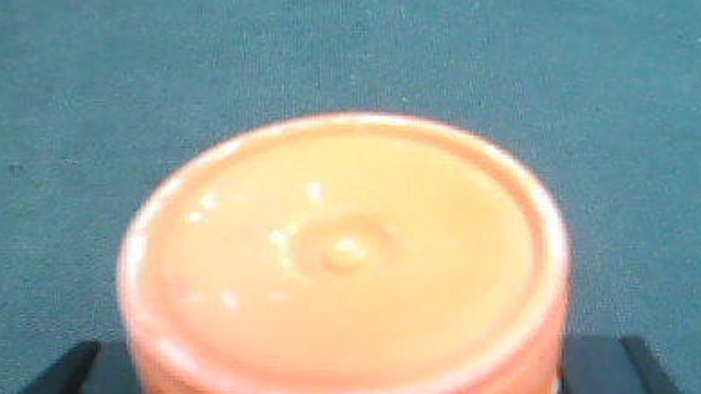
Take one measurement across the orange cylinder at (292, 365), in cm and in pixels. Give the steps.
Real size ≈ 4.1 cm
Edge pixels: (136, 365), (557, 365)
Size in pixels = 557 - 136 = 421 px
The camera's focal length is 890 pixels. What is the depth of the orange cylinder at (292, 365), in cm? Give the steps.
Depth = focal length · real size / size in pixels = 890 · 4.1 / 421 = 8.7 cm
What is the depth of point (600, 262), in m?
0.470
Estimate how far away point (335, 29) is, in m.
0.595
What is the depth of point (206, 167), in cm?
10.4
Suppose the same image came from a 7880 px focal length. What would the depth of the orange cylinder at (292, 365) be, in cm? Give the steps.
Depth = focal length · real size / size in pixels = 7880 · 4.1 / 421 = 76.7 cm
